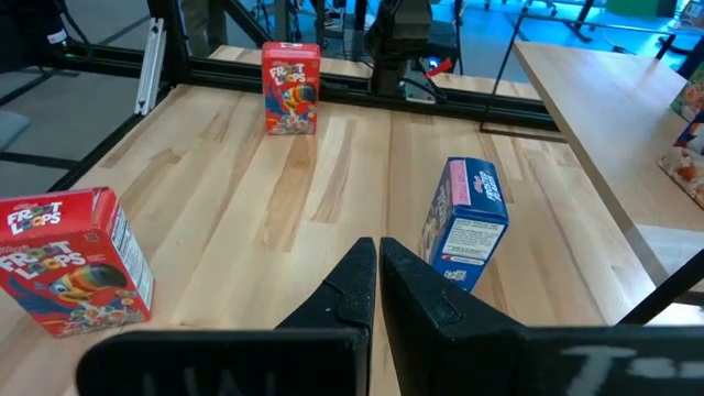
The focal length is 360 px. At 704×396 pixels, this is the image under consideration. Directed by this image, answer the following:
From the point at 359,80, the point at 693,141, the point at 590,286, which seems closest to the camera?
the point at 693,141

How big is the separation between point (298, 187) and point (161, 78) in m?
0.356

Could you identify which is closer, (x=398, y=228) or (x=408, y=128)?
(x=398, y=228)

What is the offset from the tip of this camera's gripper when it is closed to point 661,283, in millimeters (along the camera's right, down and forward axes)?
(169, 33, 94)

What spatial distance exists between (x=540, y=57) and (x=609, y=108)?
129 millimetres

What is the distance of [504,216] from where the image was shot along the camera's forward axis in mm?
263

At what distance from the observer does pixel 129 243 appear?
11.03 inches

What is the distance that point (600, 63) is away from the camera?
0.454 meters

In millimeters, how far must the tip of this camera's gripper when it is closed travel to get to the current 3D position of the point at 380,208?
324

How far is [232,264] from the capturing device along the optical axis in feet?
1.164

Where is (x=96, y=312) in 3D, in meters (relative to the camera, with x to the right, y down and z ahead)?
(-0.204, 0.096, 0.284)

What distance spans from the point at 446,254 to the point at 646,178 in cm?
16.2

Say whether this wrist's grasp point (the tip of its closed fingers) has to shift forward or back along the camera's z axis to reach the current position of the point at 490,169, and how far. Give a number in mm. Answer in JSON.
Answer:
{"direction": "forward", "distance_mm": 190}

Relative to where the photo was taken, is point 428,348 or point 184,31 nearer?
point 428,348

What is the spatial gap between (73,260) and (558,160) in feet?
1.973

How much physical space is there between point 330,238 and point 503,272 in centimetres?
18.7

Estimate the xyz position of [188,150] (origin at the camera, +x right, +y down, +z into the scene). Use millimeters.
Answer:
(-220, -60, 486)

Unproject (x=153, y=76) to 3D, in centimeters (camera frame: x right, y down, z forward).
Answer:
(-30.9, -18.5, 55.7)

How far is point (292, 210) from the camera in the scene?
1.372ft

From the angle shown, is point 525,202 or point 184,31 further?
point 184,31

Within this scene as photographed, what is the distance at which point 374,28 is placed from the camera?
0.551 meters

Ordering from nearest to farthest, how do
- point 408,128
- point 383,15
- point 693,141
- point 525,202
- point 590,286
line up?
point 693,141 < point 590,286 < point 525,202 < point 383,15 < point 408,128

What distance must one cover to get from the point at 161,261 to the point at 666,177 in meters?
0.445

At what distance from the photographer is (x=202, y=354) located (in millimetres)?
35

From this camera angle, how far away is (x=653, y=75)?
43.6 centimetres

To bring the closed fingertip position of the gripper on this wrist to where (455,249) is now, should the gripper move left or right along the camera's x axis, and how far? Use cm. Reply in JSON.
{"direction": "right", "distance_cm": 7.5}

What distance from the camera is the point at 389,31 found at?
520mm
